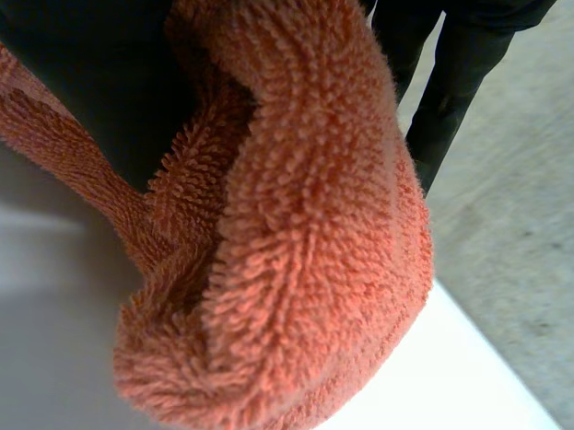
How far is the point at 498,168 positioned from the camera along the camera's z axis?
22.82 inches

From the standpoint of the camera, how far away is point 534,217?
0.55 metres

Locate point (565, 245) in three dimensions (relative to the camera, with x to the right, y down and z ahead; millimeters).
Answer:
(405, 44, 523)

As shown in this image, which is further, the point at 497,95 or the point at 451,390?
the point at 497,95

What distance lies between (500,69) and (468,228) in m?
0.27

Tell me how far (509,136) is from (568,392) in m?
0.38

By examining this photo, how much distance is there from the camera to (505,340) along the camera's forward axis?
54.9 centimetres

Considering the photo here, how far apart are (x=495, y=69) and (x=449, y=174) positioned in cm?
18.8

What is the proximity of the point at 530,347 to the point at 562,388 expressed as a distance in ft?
0.20

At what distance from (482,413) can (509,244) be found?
0.34 meters

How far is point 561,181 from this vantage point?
0.53 meters

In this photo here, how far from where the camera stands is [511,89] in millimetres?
581

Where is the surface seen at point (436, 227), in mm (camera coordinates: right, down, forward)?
(255, 22, 619)

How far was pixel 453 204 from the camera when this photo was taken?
61.0 centimetres

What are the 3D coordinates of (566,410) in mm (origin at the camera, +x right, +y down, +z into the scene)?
(388, 271, 503)

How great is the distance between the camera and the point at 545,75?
0.56 meters

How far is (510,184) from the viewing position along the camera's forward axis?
568mm

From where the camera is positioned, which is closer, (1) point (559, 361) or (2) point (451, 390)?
(2) point (451, 390)

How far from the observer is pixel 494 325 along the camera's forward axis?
1.834ft

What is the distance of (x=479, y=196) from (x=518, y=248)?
0.321 ft

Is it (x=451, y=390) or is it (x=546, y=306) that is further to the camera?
(x=546, y=306)
